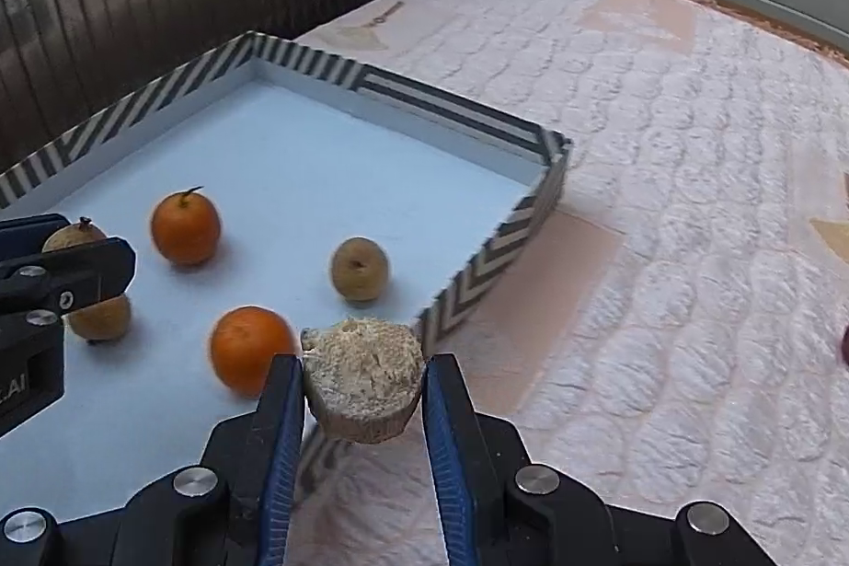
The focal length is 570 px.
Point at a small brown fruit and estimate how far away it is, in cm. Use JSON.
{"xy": [360, 267], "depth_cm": 21.7}
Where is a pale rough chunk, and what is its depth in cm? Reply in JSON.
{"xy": [365, 366], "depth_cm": 11.5}
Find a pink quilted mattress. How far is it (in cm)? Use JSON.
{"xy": [657, 346], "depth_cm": 20.3}
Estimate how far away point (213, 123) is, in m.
0.338
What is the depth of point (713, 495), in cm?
15.5
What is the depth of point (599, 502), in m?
0.070
